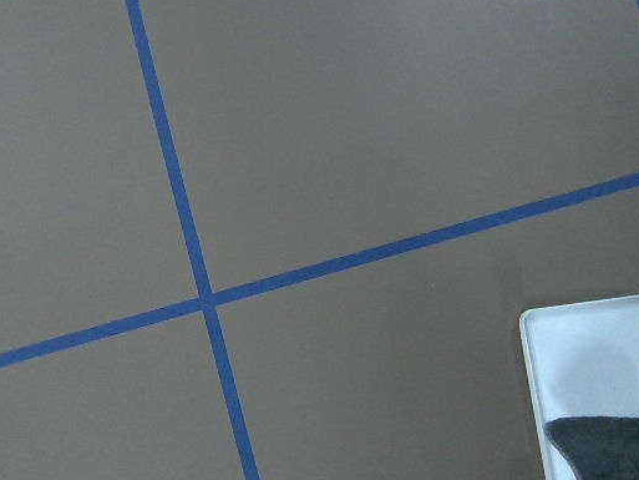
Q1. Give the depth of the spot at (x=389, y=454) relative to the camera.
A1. I'd estimate 16.9in.

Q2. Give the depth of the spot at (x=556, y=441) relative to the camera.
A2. I'd estimate 15.5in.

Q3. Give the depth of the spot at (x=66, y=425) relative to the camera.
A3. I'd estimate 16.6in.

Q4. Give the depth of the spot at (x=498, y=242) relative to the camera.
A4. I'd estimate 17.7in.

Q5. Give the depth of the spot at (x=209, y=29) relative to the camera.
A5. I'd estimate 18.1in.

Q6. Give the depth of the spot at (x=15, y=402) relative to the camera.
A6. I'd estimate 16.6in.

